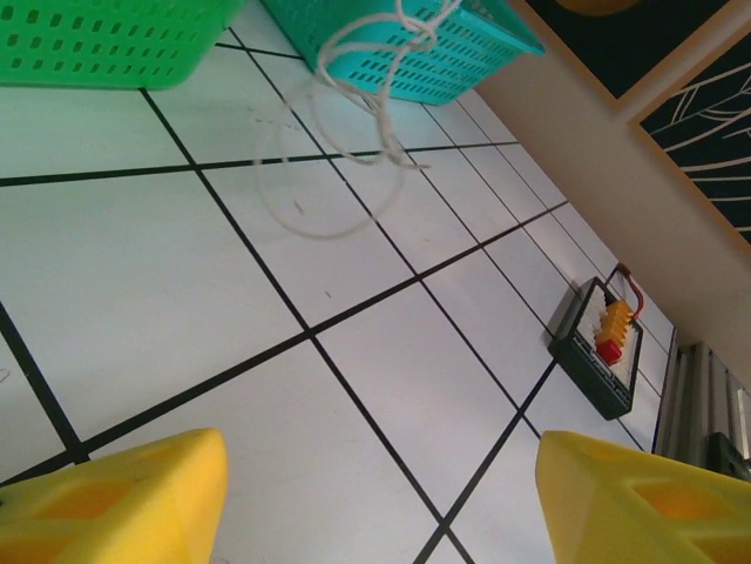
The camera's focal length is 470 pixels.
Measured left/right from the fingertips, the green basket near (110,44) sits 11.0 centimetres to the left.
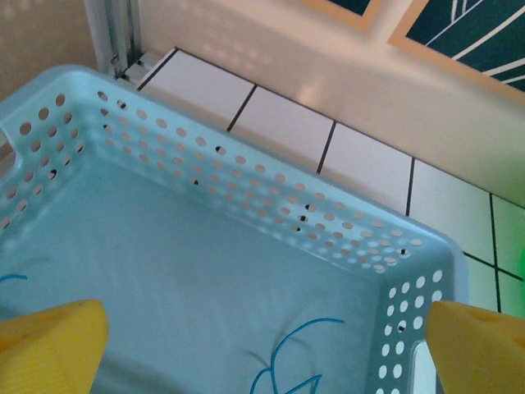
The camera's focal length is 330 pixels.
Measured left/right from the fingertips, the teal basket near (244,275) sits 1.4 centimetres to the left.
